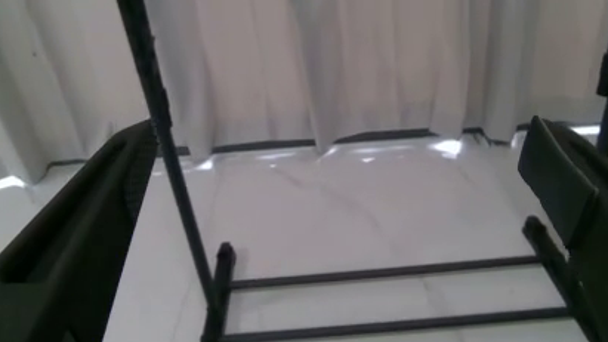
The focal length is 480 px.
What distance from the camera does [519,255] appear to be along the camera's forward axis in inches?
42.08

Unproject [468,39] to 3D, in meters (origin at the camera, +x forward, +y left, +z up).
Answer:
(1.268, -0.442, 0.354)

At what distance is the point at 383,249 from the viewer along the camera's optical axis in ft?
3.702

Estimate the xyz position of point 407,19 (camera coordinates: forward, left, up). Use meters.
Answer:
(1.284, -0.283, 0.411)

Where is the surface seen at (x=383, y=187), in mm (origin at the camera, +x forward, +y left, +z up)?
(1320, -220, -43)

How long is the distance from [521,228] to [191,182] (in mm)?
896

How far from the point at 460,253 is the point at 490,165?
37.7 cm

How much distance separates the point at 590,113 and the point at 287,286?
103.0 cm

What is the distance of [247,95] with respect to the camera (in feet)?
4.667

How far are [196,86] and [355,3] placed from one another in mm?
507

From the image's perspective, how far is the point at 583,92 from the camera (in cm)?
136.9

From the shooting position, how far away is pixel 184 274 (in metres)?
1.117

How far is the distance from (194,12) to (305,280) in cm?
76.4

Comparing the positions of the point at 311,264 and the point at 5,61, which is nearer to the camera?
the point at 311,264

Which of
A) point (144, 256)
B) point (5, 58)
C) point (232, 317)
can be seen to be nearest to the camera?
point (232, 317)

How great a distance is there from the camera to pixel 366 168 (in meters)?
1.396

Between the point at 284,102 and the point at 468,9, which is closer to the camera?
the point at 468,9

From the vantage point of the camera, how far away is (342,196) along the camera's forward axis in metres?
1.306

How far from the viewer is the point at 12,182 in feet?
4.843

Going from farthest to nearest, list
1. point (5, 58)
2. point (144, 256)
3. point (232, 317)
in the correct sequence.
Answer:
point (5, 58) > point (144, 256) > point (232, 317)

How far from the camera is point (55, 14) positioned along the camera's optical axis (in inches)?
50.92

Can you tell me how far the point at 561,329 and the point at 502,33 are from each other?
0.754 meters

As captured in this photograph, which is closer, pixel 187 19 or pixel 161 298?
pixel 161 298
